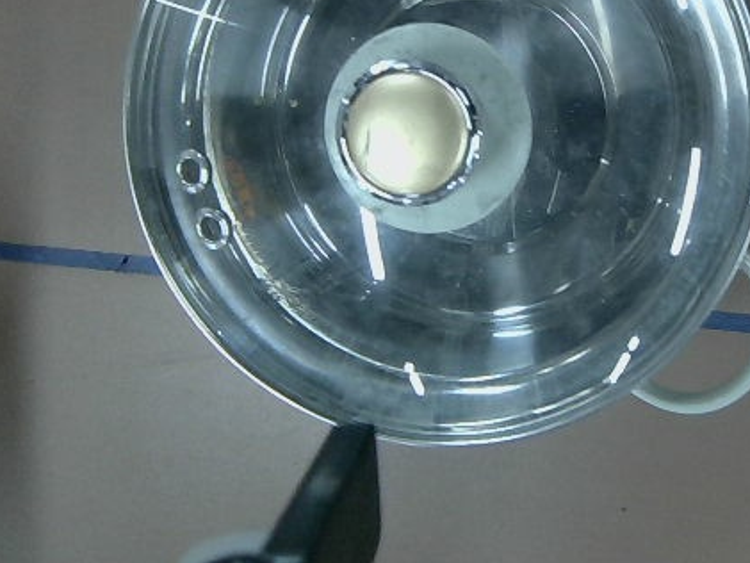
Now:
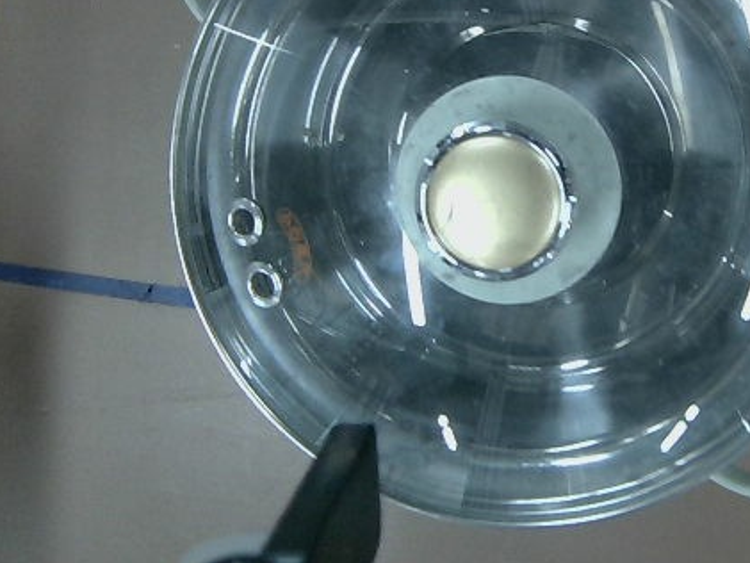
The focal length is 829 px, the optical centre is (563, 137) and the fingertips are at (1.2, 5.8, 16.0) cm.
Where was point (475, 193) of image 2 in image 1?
[389, 125]
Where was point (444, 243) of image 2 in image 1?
[362, 172]
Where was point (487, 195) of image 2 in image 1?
[400, 126]
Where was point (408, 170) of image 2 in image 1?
[332, 110]
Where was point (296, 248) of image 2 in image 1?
[239, 193]
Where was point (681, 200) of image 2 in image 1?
[615, 147]
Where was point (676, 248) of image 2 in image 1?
[612, 194]
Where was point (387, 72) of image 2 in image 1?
[334, 39]
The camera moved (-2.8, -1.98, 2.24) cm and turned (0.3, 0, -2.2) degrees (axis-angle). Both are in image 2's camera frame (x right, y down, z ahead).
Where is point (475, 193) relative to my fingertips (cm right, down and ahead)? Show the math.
In image 1: (389, 125)
Lens distortion: small
With the camera's turn undone = (389, 125) rotated by (-0.3, 0, 2.2) degrees = (390, 123)
Shift in x = 390 - 475 = -85 px
Pixels from centre = 390 - 563 = -173 px
Depth = (focal length * move right - pixels from centre * move ahead) / shift = (829 * (-2.8) - (-173) * 2.24) / (-85) = (-2321.2 - (-387.52)) / (-85) = -1933.68 / (-85) = 22.7 cm
Right of the camera = (x - centre x) * depth / focal length = (475 - 563) * 22.7 / 829 = -2.4 cm
Down from the camera = (y - centre y) * depth / focal length = (193 - 137) * 22.7 / 829 = 1.5 cm
From the fingertips = (right, down, depth) - fingertips = (-2.4, 1.5, 22.7) - (1.2, 5.8, 16.0) = (-3.6, -4.3, 6.7) cm
Would the fingertips close on that exact spot? no
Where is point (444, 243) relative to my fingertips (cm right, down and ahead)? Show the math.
In image 1: (362, 172)
Lens distortion: small
With the camera's turn undone = (362, 172) rotated by (-0.3, 0, 2.2) degrees = (361, 169)
Shift in x = 361 - 444 = -83 px
Pixels from centre = 361 - 563 = -202 px
Depth = (focal length * move right - pixels from centre * move ahead) / shift = (829 * (-2.8) - (-202) * 2.24) / (-83) = (-2321.2 - (-452.48)) / (-83) = -1868.72 / (-83) = 22.5 cm
Right of the camera = (x - centre x) * depth / focal length = (444 - 563) * 22.5 / 829 = -3.2 cm
Down from the camera = (y - centre y) * depth / focal length = (243 - 137) * 22.5 / 829 = 2.9 cm
From the fingertips = (right, down, depth) - fingertips = (-3.2, 2.9, 22.5) - (1.2, 5.8, 16.0) = (-4.4, -2.9, 6.5) cm
Would the fingertips close on that exact spot? no
